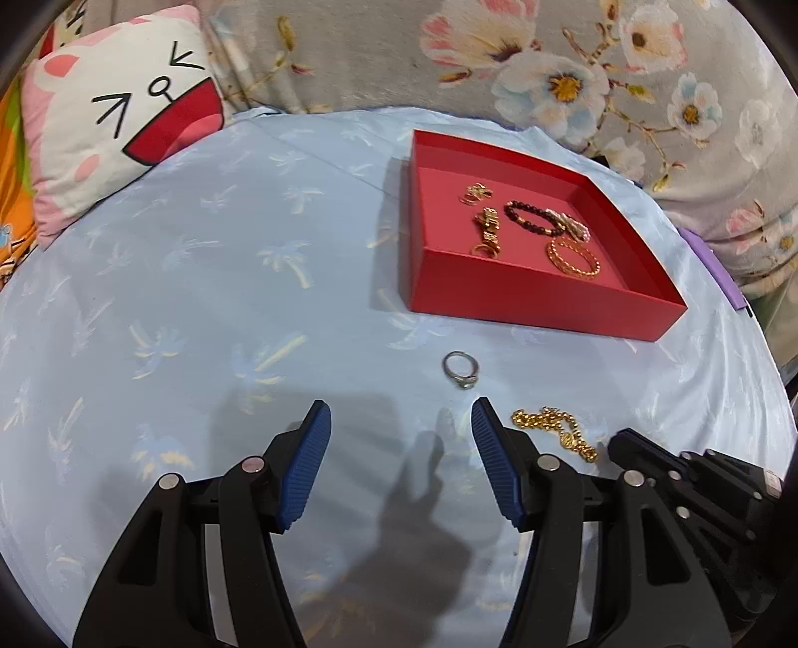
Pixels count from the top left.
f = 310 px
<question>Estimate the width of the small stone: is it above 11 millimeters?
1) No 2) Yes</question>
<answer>2)</answer>
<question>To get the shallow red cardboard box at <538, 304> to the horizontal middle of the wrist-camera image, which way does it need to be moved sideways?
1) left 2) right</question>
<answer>1)</answer>
